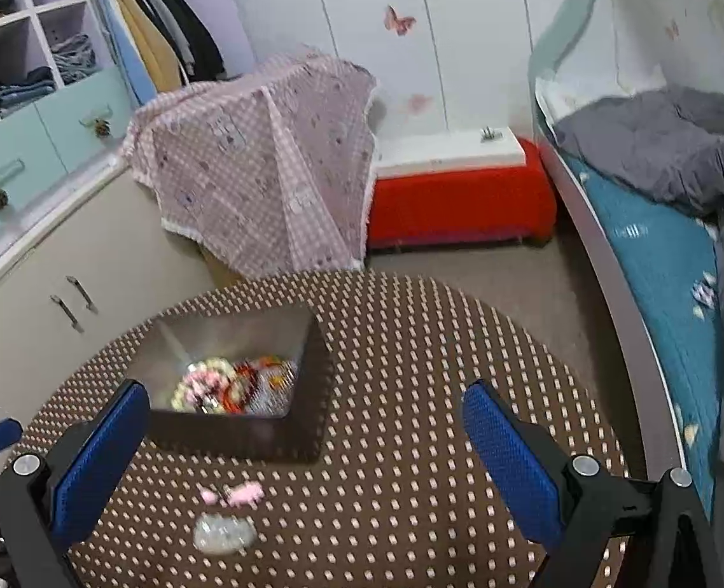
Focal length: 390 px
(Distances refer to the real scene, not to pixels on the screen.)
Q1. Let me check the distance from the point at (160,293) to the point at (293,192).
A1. 52.4 cm

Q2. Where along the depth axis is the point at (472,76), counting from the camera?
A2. 134.7 cm

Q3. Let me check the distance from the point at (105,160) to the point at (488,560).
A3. 124.6 cm

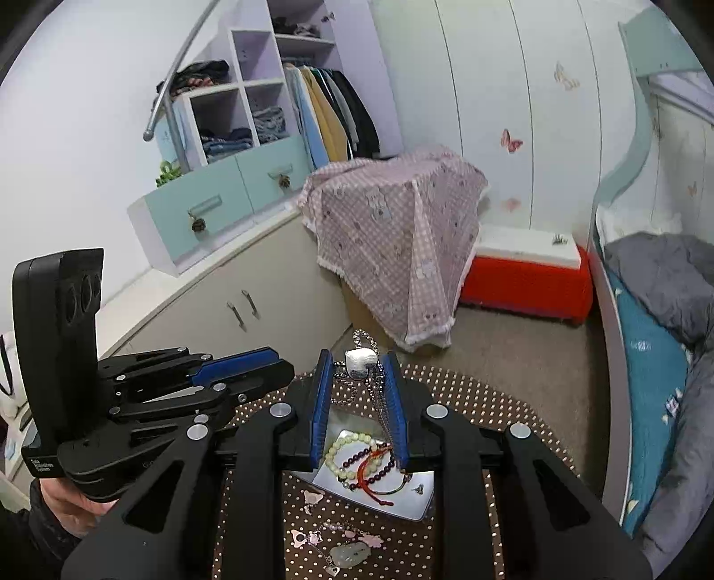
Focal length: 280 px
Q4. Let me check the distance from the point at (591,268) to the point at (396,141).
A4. 124.9 cm

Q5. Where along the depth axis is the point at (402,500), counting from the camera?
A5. 23.3 cm

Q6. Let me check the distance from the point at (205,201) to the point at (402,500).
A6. 94.1 cm

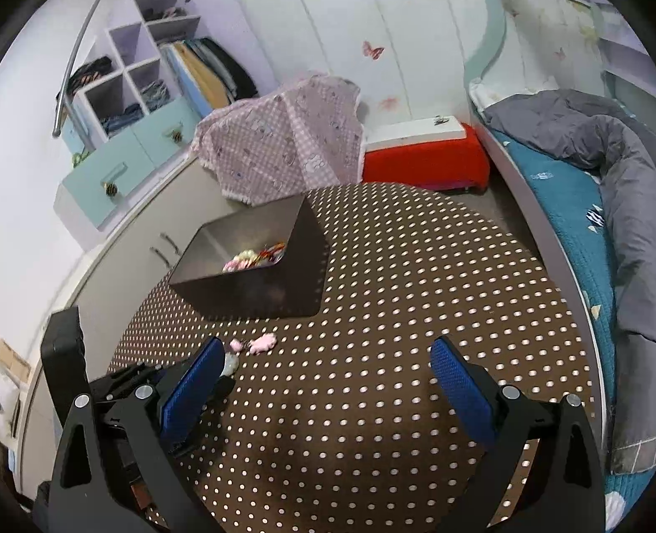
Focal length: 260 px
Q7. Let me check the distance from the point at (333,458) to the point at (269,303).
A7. 13.4 cm

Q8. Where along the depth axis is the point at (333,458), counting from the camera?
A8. 13.3 cm

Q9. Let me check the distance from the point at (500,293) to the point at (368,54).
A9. 152.5 cm

